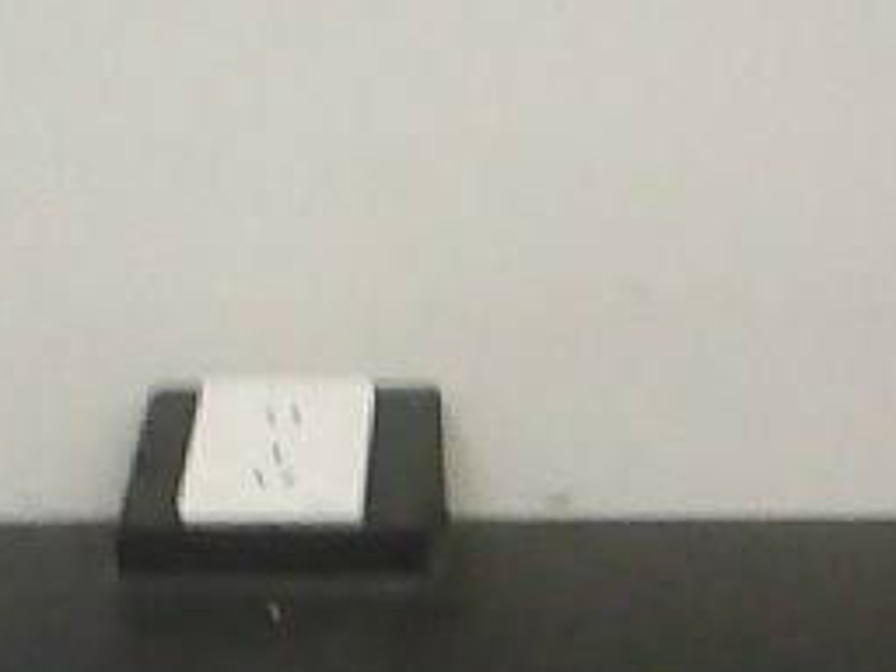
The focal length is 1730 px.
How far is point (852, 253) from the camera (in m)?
0.83
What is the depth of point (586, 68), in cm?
82.3
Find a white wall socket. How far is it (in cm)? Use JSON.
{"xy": [278, 442], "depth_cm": 82.5}
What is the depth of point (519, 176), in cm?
83.6
